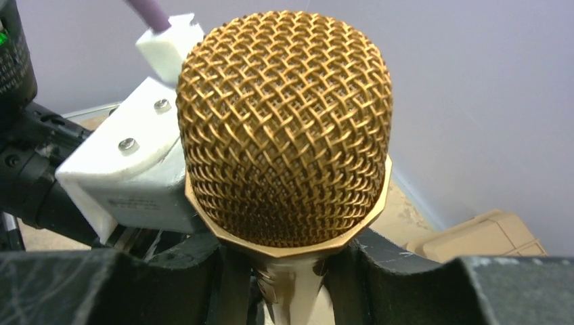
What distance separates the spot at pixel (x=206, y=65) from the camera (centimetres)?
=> 6 cm
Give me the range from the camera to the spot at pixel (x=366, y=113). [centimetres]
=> 6 cm
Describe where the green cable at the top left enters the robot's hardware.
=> The cable is purple, not green, and it goes into a white block at the top left.
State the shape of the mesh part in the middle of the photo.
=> It is a rounded dome with a slightly flattened top.
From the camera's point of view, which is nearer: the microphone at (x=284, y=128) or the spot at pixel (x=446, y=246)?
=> the microphone at (x=284, y=128)
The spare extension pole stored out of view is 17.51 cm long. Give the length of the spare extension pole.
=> The spare extension pole is 17.51 cm long.
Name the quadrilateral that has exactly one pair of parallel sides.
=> A trapezoid (trapezium in British English)
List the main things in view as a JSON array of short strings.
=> ["microphone", "gripper fingers", "white bracket with screws", "cable", "black robot parts", "tan object", "wall"]
